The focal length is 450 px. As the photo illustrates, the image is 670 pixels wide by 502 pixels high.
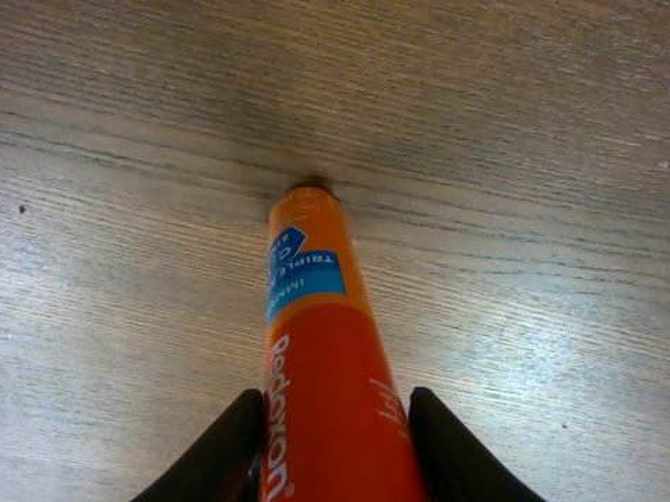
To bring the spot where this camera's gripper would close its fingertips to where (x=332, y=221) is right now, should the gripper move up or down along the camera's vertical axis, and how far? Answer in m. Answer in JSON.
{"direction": "up", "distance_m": 0.043}

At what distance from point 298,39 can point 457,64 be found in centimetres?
5.3

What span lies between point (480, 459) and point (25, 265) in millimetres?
199

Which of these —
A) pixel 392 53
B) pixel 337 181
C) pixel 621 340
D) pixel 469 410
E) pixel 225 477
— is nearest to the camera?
pixel 225 477

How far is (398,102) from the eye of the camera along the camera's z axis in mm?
156

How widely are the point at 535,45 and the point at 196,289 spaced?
0.517ft

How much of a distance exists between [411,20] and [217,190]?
91 mm

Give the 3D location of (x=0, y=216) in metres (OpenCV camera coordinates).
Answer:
(-0.134, -0.014, 0.181)

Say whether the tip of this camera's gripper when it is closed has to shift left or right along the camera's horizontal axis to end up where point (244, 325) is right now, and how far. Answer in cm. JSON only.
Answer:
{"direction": "left", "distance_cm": 4.0}

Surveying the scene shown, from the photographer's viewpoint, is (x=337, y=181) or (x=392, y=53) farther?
(x=337, y=181)

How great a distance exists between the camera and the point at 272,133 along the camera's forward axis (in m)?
0.163

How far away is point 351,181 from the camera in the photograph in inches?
6.68

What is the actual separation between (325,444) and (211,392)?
6.54 inches

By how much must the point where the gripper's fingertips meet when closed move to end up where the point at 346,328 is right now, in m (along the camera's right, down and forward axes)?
(0.002, -0.017, 0.001)

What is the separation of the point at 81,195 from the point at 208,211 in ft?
0.162

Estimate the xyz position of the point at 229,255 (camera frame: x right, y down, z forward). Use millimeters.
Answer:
(-43, 2, 186)

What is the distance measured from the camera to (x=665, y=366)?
0.668 ft

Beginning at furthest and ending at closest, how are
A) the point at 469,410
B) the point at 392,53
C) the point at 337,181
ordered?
the point at 469,410
the point at 337,181
the point at 392,53

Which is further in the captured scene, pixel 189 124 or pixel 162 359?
pixel 162 359

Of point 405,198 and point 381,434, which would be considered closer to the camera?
point 381,434

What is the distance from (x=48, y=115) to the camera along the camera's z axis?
0.535 feet

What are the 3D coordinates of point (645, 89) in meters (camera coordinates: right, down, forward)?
(0.105, -0.055, 0.151)

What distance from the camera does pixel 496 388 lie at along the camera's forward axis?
213mm

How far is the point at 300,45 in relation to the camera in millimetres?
149

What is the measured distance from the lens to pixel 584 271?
0.182m

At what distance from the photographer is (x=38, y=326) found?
0.678ft

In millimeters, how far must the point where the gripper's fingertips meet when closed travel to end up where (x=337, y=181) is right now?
96
